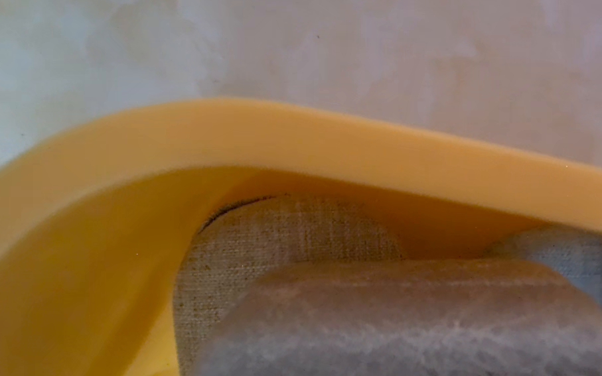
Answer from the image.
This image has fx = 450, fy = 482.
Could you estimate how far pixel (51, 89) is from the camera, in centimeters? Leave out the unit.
13.6

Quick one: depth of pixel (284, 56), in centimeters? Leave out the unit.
12.5

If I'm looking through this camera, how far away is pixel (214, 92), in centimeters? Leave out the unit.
12.9

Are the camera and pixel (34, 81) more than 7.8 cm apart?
yes

